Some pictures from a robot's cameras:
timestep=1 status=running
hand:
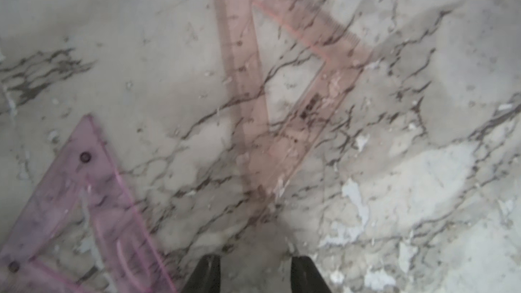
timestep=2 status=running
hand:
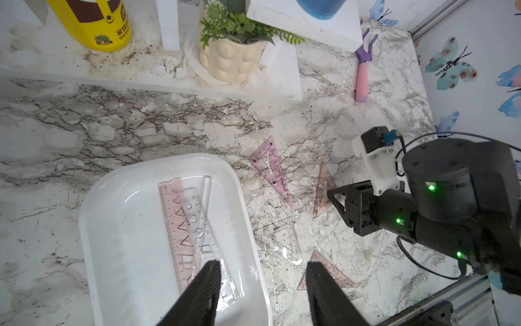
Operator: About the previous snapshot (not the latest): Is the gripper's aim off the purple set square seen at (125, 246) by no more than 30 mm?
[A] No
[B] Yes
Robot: A
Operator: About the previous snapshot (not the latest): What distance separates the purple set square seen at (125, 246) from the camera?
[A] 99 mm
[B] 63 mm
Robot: A
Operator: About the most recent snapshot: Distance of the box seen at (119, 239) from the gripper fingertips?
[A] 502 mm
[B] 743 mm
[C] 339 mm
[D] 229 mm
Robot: D
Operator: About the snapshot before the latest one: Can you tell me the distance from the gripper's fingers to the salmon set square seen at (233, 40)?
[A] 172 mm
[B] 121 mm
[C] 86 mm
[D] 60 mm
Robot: C
